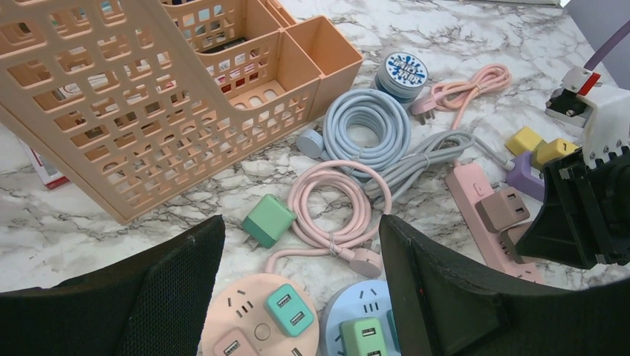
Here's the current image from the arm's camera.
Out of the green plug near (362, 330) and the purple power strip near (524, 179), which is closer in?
green plug
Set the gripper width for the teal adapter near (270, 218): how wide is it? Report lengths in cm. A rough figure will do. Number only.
4
